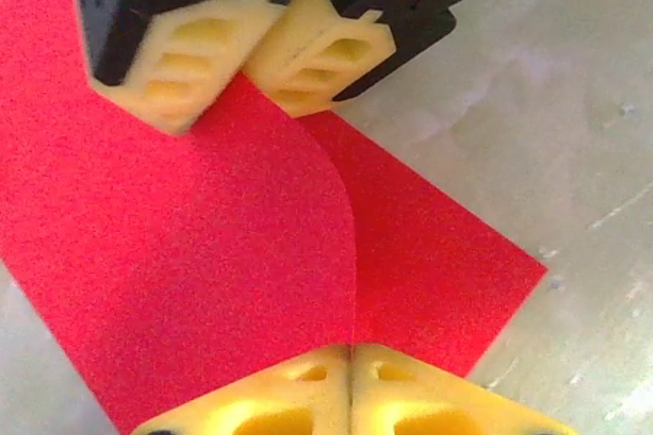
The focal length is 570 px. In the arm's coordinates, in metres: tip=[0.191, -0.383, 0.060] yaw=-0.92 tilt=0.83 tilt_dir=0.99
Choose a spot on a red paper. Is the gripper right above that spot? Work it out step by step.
Red paper: pixel (186, 263)
Where the gripper would land: (416, 332)
Error right in the picture ≈ -0.062 m
Error up in the picture ≈ 0.017 m
Picture right, in the arm's axes = (cos(yaw), sin(yaw)) = (cos(-0.92), sin(-0.92)) = (0.606, -0.796)
Picture up, in the arm's axes = (-sin(yaw), cos(yaw)) = (0.796, 0.606)
Move = error right × picture right + error up × picture up = -0.062 × (0.606, -0.796) + 0.017 × (0.796, 0.606) = (-0.024, 0.060) m
Goal = tip + move = (0.191, -0.383) + (-0.024, 0.060) = (0.167, -0.323) m
Distance to move = √((-0.024)² + 0.060²) = 0.065 m
Lined up (within 0.02 m)? 0.065 ≥ 0.02, so no
